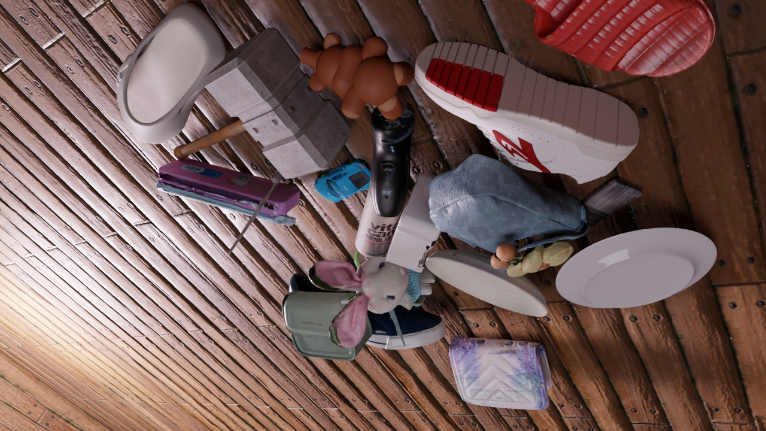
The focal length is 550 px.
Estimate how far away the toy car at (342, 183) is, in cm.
77.6
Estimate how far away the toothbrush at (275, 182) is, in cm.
75.3
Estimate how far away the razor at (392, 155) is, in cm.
67.7
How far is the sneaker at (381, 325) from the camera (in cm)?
93.1
